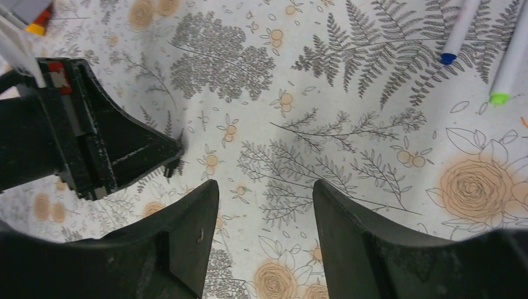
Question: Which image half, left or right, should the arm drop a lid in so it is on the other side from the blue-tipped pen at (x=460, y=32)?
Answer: left

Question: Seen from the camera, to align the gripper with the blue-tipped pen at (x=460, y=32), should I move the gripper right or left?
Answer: right

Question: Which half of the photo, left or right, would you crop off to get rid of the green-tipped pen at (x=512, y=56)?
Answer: right

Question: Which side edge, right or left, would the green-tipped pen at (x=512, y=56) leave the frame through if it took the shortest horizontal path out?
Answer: right

